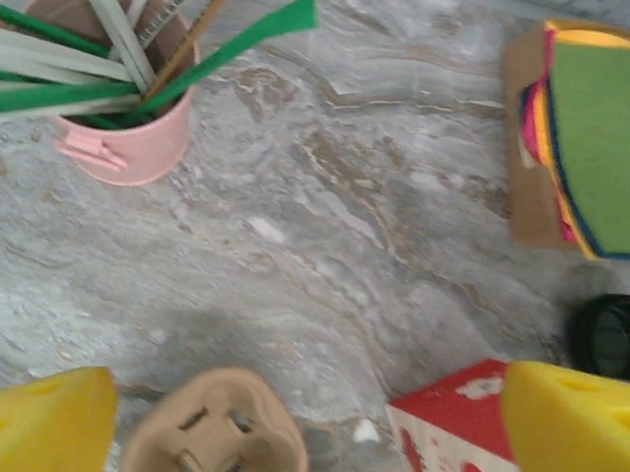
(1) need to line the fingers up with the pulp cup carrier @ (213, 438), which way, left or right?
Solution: Left.
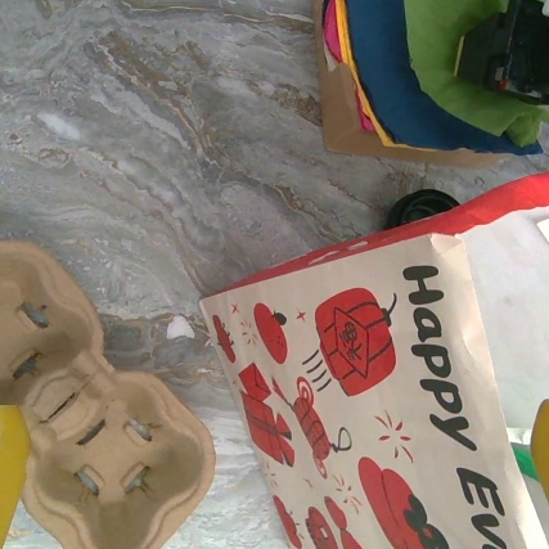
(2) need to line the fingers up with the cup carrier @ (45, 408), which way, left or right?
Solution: Left.
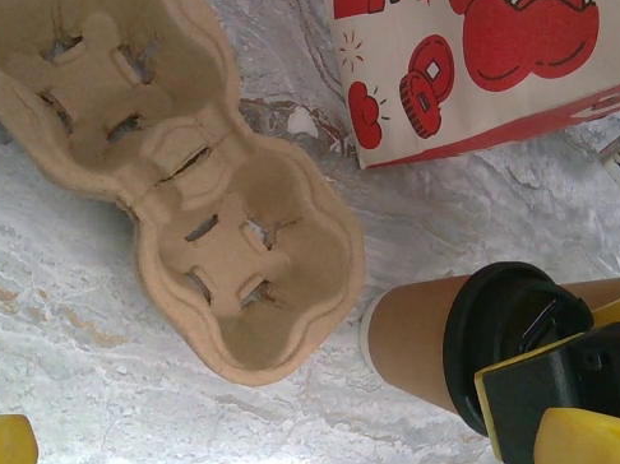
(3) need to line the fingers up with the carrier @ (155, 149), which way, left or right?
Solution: Left.
